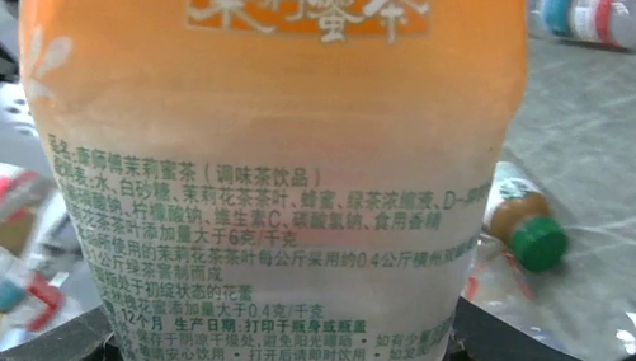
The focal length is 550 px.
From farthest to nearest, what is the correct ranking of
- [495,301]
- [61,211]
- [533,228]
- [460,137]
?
[61,211] → [533,228] → [495,301] → [460,137]

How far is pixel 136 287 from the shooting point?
0.231 ft

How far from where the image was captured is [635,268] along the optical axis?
38.6 centimetres

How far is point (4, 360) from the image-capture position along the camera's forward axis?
0.250ft

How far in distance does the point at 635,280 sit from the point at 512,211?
0.096 meters

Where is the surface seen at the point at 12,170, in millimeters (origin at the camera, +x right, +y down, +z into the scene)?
(-752, -23, 1353)

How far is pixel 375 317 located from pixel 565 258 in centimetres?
39.5

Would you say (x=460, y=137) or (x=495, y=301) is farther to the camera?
(x=495, y=301)

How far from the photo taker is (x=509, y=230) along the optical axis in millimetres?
418

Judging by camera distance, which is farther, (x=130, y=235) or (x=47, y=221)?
(x=47, y=221)

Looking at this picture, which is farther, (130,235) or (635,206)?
(635,206)

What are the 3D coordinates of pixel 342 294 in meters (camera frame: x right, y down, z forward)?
(0.003, 0.015, 0.072)

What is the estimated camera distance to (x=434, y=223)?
67 millimetres

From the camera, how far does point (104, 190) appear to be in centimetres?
6.3

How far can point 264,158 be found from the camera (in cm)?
6.1

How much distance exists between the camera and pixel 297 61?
0.188ft

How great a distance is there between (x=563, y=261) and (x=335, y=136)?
1.353 ft

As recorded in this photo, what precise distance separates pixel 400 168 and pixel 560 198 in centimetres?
44.9

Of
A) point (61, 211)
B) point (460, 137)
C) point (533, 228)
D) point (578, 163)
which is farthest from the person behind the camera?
point (61, 211)

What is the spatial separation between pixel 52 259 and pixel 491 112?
3.302 ft

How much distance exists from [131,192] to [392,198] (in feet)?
0.098

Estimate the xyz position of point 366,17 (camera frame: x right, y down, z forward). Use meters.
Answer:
(0.005, -0.017, 0.057)

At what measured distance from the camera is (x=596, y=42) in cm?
55.9
